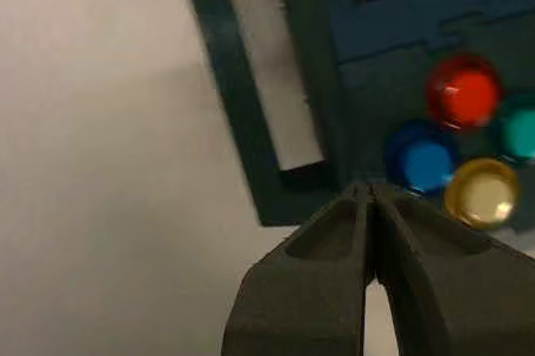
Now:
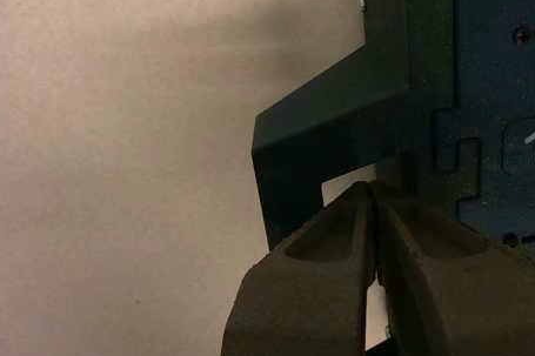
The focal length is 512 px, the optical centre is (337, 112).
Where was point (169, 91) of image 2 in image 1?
[143, 0]
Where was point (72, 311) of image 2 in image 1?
[77, 204]
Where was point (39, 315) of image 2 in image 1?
[50, 210]
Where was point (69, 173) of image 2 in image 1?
[73, 73]
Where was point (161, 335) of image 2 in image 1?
[151, 221]
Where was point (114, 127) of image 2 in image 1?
[105, 32]
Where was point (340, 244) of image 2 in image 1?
on the gripper
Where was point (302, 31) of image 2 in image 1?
out of view
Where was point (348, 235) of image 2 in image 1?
on the gripper
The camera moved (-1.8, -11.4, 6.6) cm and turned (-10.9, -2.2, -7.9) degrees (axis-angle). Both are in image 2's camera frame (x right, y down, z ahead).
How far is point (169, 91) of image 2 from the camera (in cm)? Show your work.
In image 1: (143, 0)
Lens distortion: small
Corrected for the turn = (143, 0) rotated by (10.9, 2.2, 7.9) degrees = (178, -132)
Parallax in y = -132 - 91 = -223 px
Pixels from centre = -132 - 112 = -244 px
Depth = (focal length · move down - pixels from centre · move ahead) / parallax = (512 · (-11.4) - (-244) · 6.6) / (-223) = (-5836.8 - (-1610.4)) / (-223) = -4226.4 / (-223) = 19.0 cm
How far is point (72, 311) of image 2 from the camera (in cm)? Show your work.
In image 1: (77, 204)
Lens distortion: small
Corrected for the turn = (77, 204) rotated by (10.9, 2.2, 7.9) degrees = (100, 71)
Parallax in y = 71 - 311 = -240 px
Pixels from centre = 71 - 112 = -41 px
Depth = (focal length · move down - pixels from centre · move ahead) / parallax = (512 · (-11.4) - (-41) · 6.6) / (-240) = (-5836.8 - (-270.6)) / (-240) = -5566.2 / (-240) = 23.2 cm
